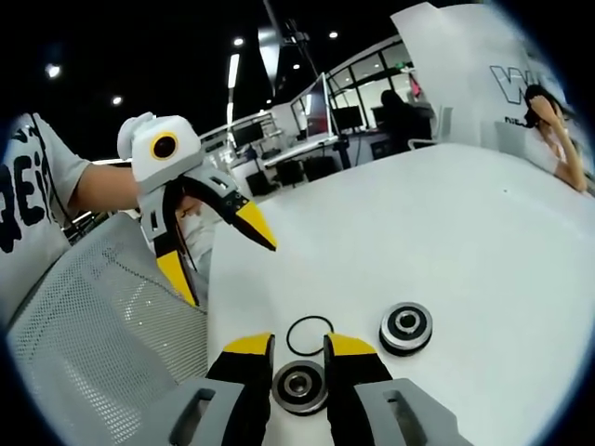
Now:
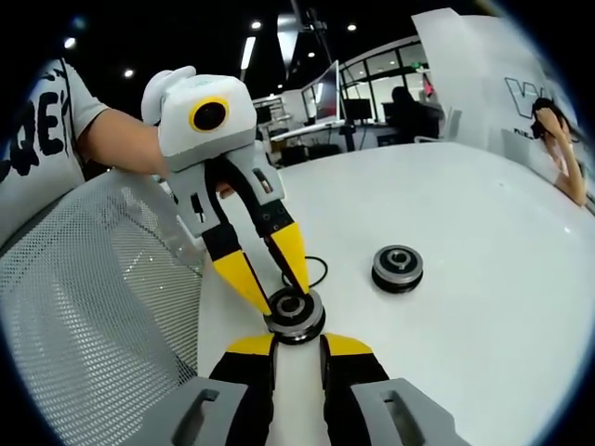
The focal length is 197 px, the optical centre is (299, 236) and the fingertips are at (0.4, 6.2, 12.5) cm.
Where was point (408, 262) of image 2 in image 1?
[417, 323]
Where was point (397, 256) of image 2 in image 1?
[405, 318]
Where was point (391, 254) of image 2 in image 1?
[400, 316]
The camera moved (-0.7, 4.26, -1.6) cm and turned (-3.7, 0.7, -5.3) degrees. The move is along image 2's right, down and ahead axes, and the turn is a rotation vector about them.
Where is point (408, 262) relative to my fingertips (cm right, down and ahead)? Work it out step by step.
In image 1: (417, 323)
Lens distortion: too large to triangulate
Estimated depth ~ 13.3 cm
Right of the camera ~ 8.4 cm
Down from the camera ~ 2.0 cm
Offset = (right, down, depth) - fingertips = (8.4, 2.0, 13.3) - (0.4, 6.2, 12.5) = (8.0, -4.2, 0.8) cm
Is that point where the fingertips would close? no
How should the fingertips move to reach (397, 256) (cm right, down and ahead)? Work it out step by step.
In image 1: (405, 318)
Lens distortion: too large to triangulate
Estimated depth ~ 14.4 cm
Right of the camera ~ 7.9 cm
Down from the camera ~ 1.6 cm
Offset = (right, down, depth) - fingertips = (7.9, 1.6, 14.4) - (0.4, 6.2, 12.5) = (7.5, -4.6, 1.9) cm
Is that point where the fingertips would close? no
